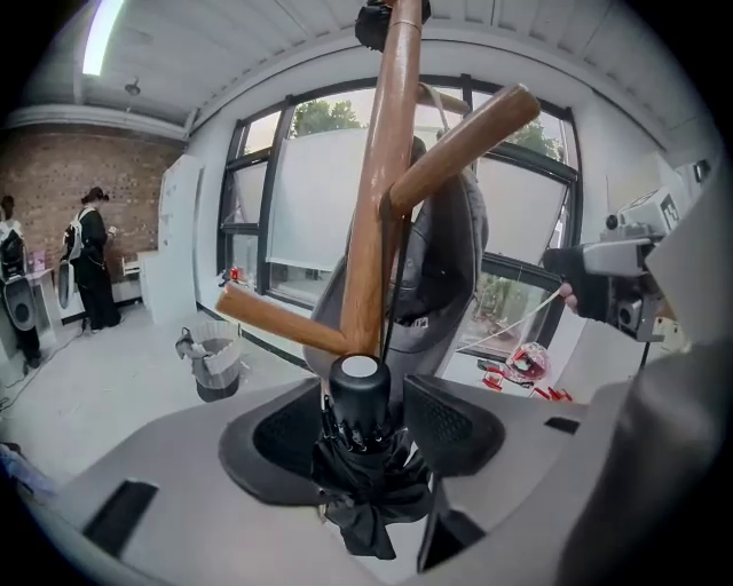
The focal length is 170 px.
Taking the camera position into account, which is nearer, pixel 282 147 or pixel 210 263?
pixel 282 147

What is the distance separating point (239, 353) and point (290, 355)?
1.552 feet

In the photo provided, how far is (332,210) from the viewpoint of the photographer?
53.81 inches

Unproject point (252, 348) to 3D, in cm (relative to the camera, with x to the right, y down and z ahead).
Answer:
(-108.2, 53.5, 145.9)

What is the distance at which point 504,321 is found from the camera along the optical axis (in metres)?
1.237

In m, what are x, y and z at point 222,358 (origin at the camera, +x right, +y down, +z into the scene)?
(-0.817, 0.379, 0.797)

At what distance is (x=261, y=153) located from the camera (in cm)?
139.3

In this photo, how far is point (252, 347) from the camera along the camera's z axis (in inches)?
58.10

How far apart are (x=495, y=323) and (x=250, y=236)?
273.9 centimetres

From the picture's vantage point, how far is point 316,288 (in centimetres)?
164.5

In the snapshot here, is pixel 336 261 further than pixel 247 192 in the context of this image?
No

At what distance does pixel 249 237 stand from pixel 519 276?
269.1 centimetres

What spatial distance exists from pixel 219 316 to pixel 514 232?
10.006ft

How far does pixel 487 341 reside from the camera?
1.315 metres

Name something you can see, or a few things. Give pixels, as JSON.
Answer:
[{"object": "black folded umbrella", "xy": [361, 465]}, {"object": "brown wooden coat stand", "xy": [376, 218]}]

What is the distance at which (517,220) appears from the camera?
1.008 m

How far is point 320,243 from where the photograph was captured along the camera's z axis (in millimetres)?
1473
